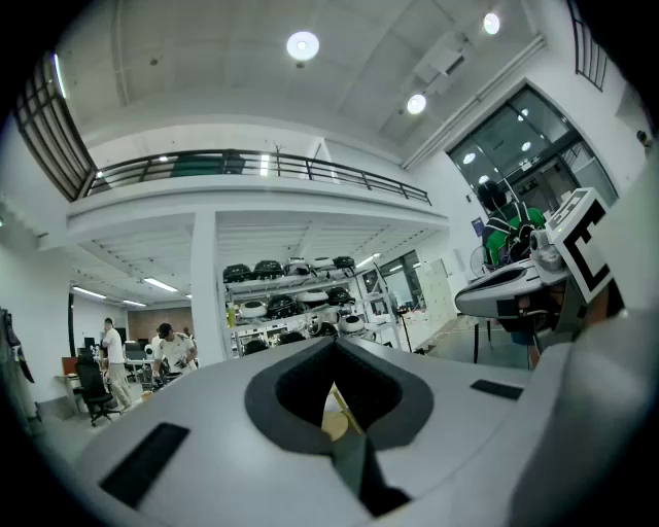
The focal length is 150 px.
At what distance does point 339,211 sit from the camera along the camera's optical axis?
2109mm

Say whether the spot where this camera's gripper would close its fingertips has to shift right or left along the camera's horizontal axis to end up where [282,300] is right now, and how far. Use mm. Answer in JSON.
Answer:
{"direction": "left", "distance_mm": 505}

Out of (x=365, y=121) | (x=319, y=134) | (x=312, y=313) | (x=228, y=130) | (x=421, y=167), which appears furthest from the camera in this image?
(x=421, y=167)

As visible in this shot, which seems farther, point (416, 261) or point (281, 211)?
point (416, 261)

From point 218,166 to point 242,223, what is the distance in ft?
3.08

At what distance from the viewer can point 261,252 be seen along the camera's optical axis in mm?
3138

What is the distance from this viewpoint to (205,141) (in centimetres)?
236.8

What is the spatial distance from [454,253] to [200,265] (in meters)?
5.26

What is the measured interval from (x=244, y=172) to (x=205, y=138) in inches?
76.58

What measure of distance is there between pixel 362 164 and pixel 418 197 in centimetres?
189.6

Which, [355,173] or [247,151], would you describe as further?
[355,173]

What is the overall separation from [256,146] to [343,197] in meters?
2.74

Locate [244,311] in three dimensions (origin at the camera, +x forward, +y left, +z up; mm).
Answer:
(1367, 838, -493)

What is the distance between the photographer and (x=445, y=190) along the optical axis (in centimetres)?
376.0

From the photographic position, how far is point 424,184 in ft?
13.97

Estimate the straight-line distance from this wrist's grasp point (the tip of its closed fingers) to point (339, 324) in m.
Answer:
1.93

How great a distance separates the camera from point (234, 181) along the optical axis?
1485 millimetres

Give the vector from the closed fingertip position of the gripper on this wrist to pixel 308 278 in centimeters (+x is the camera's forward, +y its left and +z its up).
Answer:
(159.0, 25.5, -14.2)

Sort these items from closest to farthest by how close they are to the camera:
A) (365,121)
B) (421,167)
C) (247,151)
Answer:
(247,151), (365,121), (421,167)

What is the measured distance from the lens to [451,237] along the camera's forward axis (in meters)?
3.77

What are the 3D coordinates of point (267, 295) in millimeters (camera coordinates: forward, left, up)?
(2010, 865, -480)

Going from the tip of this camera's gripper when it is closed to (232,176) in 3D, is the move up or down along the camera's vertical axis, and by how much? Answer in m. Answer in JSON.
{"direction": "up", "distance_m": 1.024}

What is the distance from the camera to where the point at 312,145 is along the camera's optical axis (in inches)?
134.07

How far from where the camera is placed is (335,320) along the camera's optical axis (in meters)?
1.60

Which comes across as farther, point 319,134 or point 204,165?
point 319,134

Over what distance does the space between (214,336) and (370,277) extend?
255.76 inches

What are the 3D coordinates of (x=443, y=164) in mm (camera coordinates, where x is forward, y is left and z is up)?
(3653, -3384, 2917)
